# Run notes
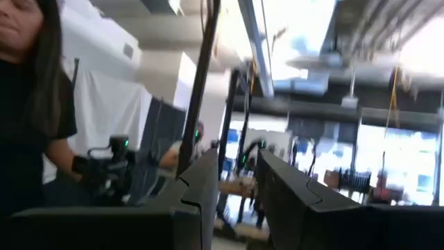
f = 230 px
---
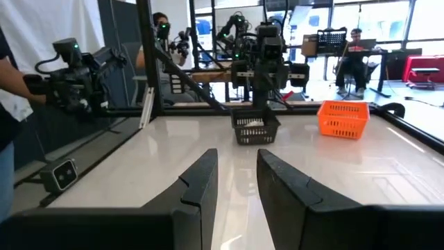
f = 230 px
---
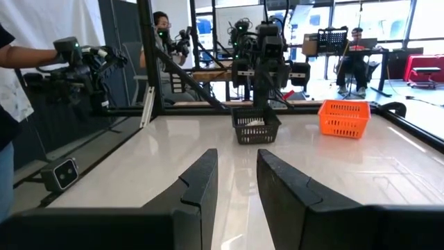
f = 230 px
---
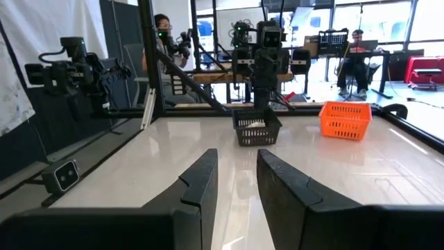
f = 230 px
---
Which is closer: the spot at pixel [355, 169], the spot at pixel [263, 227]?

The spot at pixel [263, 227].

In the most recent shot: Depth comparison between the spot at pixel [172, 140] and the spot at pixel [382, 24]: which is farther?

The spot at pixel [382, 24].

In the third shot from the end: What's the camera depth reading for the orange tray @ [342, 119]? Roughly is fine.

2 feet.

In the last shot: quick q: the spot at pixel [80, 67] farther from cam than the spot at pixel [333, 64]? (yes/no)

No.

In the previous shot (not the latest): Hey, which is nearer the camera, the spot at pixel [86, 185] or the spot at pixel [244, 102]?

The spot at pixel [86, 185].

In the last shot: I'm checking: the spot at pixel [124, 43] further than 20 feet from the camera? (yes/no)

No.

